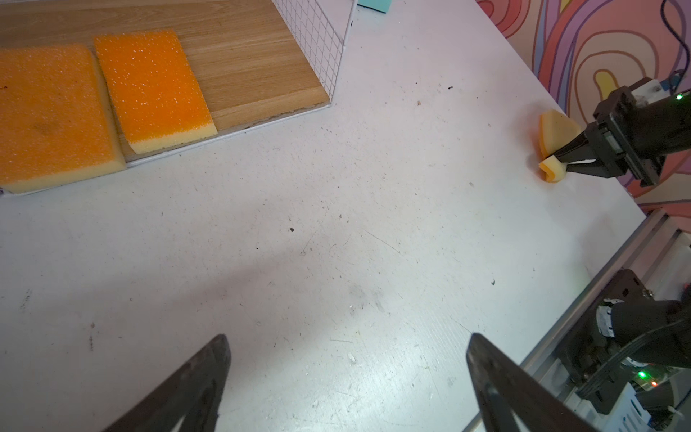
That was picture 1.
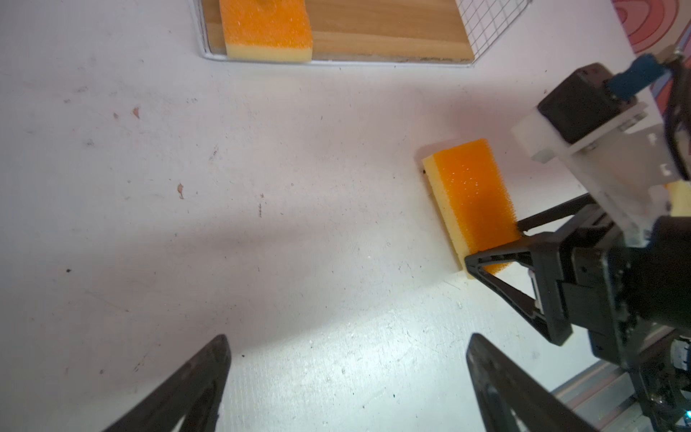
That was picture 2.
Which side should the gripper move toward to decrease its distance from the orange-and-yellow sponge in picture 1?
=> left
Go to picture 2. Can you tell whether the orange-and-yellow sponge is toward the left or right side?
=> right
